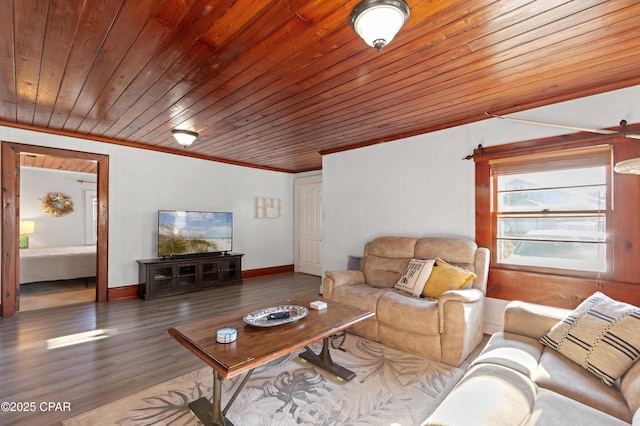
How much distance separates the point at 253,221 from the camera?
640 centimetres

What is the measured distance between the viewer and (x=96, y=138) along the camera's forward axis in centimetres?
439

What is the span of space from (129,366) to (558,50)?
3953mm

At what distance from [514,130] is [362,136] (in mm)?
1777

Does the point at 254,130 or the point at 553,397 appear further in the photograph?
the point at 254,130

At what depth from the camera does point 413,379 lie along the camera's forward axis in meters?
2.35

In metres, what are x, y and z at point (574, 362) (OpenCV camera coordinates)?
(1.38, 0.81, 1.65)

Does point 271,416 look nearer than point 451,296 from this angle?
Yes

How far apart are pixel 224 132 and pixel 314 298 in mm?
2505

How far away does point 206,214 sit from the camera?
542 cm

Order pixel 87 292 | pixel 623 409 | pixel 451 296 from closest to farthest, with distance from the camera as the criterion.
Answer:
pixel 623 409, pixel 451 296, pixel 87 292

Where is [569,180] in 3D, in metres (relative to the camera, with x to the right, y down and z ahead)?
(2.37, -0.31, 2.89)

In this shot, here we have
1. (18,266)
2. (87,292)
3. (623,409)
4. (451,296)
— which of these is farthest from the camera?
(87,292)

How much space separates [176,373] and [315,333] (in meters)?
1.31

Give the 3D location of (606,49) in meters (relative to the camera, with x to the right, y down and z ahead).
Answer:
(1.87, -1.07, 1.98)

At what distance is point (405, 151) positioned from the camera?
13.2ft

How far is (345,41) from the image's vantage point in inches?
74.7

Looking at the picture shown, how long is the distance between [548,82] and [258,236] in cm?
534

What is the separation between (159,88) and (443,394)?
330cm

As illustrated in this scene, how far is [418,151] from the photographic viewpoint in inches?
153

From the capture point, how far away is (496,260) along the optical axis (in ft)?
10.7

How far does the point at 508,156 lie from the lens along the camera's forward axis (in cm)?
315

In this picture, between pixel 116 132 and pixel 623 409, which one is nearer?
pixel 623 409
